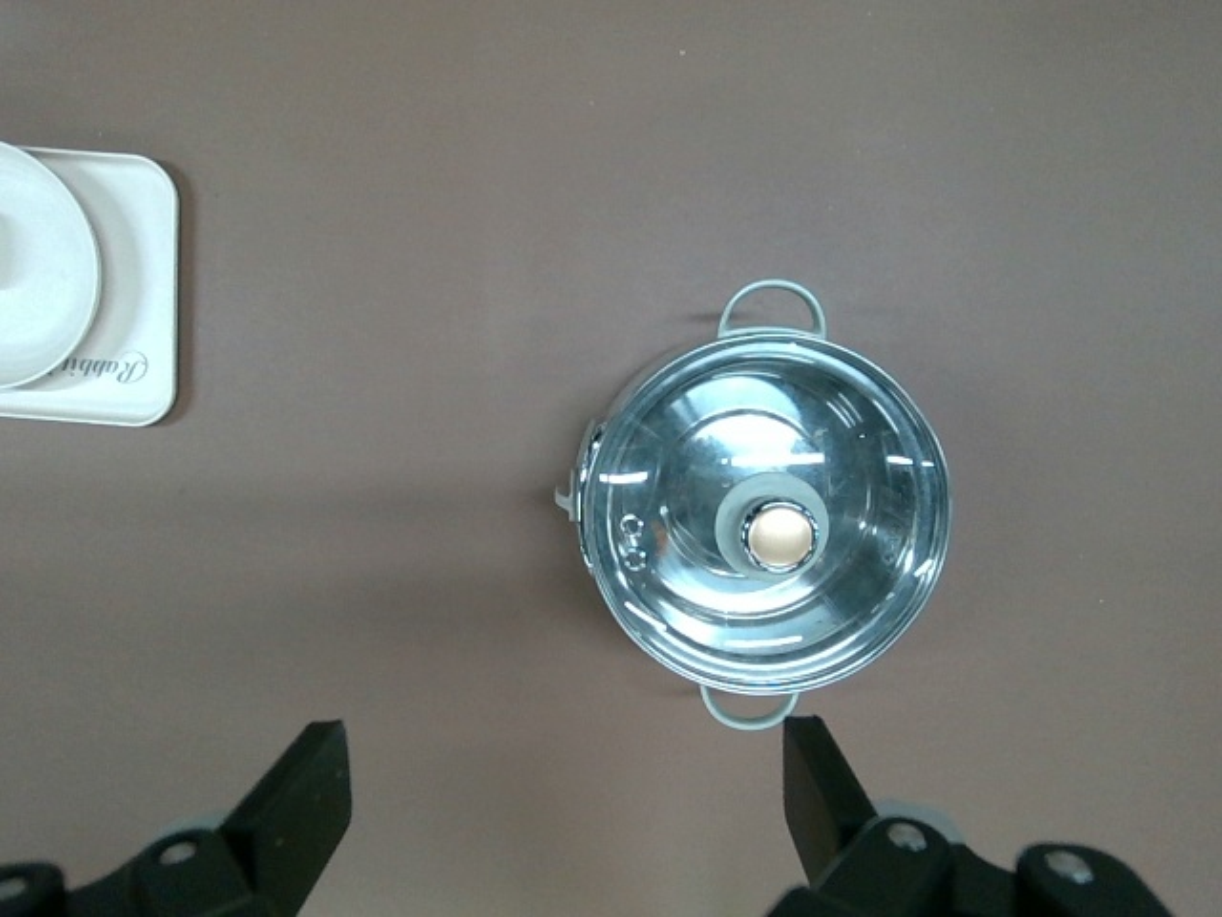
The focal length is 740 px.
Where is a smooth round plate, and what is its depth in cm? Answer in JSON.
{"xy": [48, 247], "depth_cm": 60.7}
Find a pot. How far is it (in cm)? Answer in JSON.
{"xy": [757, 501], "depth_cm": 44.5}
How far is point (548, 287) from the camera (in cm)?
60.3
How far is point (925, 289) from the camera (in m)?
0.594
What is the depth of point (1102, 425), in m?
0.601
